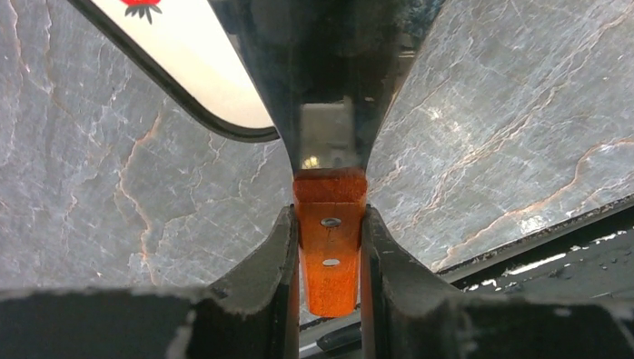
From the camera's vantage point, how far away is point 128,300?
0.04m

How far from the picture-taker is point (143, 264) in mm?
329

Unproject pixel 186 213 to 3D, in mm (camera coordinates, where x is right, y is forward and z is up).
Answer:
(-91, 281, -23)

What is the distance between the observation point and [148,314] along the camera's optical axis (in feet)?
0.11

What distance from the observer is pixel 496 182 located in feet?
0.66

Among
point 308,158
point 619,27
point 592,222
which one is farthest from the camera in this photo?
point 592,222

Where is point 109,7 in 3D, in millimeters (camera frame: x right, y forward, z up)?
(-104, 200, 86)

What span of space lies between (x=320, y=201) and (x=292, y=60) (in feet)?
0.17

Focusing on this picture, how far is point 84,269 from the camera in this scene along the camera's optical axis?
0.36 metres

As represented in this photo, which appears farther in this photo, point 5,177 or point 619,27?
point 5,177

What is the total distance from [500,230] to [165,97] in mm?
206

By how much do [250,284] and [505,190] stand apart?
0.17 metres

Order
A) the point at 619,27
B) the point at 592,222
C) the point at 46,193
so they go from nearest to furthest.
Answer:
the point at 619,27, the point at 592,222, the point at 46,193

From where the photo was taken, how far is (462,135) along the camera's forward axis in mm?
192

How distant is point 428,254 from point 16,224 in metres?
0.34

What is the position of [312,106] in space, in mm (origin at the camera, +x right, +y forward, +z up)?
(-1, 104, 19)

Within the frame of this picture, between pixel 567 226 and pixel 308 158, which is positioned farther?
pixel 567 226

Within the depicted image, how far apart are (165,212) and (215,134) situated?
0.279 ft

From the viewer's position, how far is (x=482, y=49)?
168 mm

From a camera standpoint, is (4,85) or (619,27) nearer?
(619,27)

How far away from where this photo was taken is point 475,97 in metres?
0.18

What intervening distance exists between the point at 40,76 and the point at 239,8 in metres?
0.23

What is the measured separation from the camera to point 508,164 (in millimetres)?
194
